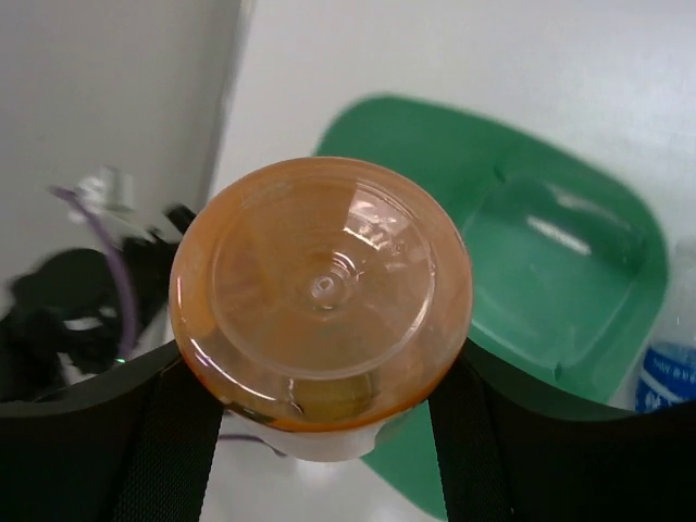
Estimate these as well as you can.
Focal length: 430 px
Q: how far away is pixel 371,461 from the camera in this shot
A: Depth: 25.7 cm.
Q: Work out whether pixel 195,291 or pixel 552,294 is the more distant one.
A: Pixel 552,294 is deeper.
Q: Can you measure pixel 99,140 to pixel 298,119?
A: Close to 33.2 cm.
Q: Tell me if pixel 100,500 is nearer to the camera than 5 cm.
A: No
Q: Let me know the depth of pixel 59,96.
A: 61.1 cm.
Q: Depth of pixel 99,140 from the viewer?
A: It's 67.8 cm away.
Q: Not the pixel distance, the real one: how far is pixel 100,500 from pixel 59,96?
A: Looks like 72.1 cm.
